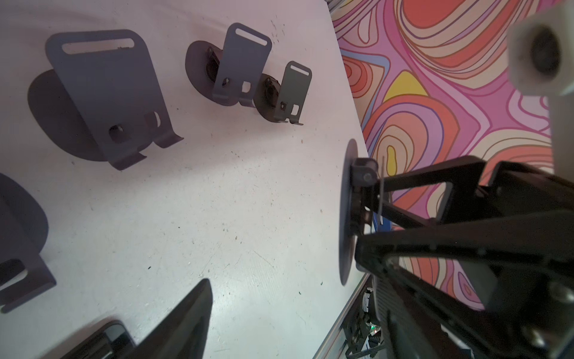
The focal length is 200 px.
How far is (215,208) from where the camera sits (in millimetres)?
247

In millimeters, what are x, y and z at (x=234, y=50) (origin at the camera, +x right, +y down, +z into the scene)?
(-60, -132, 223)

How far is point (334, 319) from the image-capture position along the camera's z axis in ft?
1.224

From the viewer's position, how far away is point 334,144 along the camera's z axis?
489mm

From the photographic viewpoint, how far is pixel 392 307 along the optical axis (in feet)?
0.248

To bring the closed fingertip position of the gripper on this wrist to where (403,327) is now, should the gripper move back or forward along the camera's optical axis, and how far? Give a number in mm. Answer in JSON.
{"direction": "back", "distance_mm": 27}

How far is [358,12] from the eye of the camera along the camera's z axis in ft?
2.050

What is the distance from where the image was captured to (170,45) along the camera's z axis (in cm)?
24.5

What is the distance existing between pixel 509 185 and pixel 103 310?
1.018ft

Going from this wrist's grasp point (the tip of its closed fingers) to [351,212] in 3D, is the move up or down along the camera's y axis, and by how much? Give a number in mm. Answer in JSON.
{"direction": "up", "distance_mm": 29}

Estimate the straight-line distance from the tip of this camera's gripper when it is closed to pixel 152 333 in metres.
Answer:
0.055

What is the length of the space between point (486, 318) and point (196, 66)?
0.339m

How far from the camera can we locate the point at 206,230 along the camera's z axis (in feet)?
0.771

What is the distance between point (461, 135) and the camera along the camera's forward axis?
1.715 ft

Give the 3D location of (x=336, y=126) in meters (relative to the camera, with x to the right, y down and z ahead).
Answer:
(0.124, -0.119, 0.514)

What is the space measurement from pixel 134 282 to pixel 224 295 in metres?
0.095

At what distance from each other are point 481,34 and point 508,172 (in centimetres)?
54.3

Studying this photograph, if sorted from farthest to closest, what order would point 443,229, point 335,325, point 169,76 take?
point 335,325 → point 169,76 → point 443,229

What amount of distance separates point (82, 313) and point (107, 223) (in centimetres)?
6.5

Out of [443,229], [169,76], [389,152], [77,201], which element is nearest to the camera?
[443,229]

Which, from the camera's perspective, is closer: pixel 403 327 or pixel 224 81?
pixel 403 327

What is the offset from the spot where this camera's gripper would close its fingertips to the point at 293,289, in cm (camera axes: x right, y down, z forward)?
(0.8, 11.6, 22.0)

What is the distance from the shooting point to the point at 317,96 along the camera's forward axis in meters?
0.473

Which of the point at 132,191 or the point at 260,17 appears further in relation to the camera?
the point at 260,17

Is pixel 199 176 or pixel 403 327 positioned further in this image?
pixel 199 176

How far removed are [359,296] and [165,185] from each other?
0.434 metres

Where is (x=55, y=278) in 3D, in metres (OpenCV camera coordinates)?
(-0.174, 0.071, 0.150)
